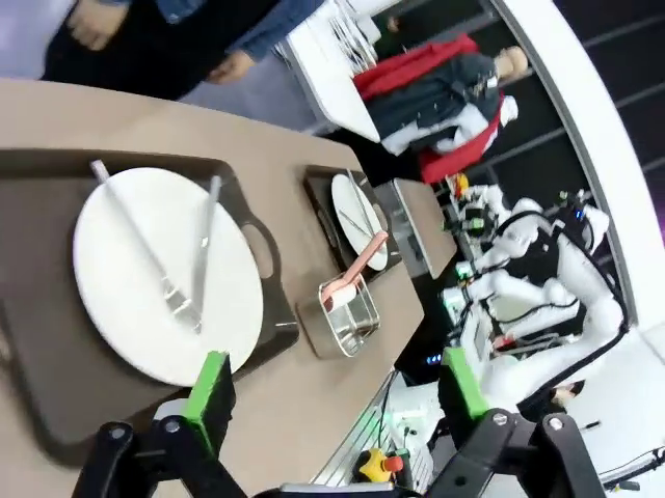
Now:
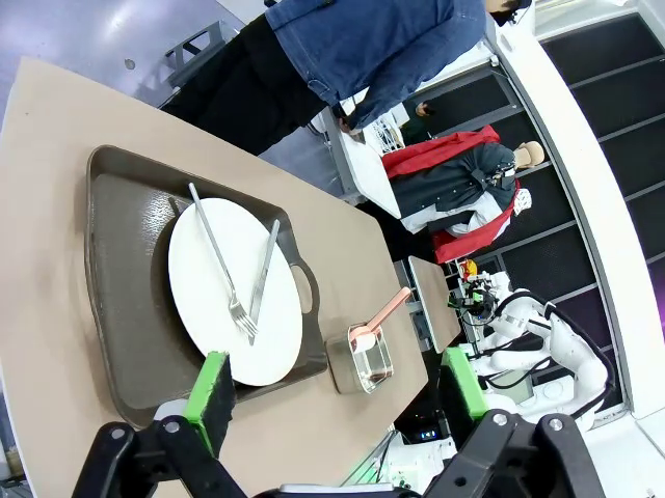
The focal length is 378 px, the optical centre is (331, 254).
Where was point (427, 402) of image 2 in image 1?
[429, 328]
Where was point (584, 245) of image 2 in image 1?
[575, 153]
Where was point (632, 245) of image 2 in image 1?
[625, 152]
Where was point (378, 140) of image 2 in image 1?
[347, 61]
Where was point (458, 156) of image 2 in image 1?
[435, 69]
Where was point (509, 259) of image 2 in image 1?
[501, 169]
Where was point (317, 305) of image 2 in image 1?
[278, 266]
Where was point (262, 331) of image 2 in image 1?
[209, 314]
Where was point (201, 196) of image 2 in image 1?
[111, 172]
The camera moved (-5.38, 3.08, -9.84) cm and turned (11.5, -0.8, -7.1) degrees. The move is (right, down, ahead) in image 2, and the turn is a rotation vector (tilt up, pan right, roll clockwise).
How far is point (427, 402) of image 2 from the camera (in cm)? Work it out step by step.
In image 1: (429, 328)
Lens distortion: too large to triangulate
Depth ~ 217.7 cm
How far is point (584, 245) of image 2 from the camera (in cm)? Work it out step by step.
In image 1: (575, 153)
Lens distortion: too large to triangulate
Depth ~ 398.0 cm
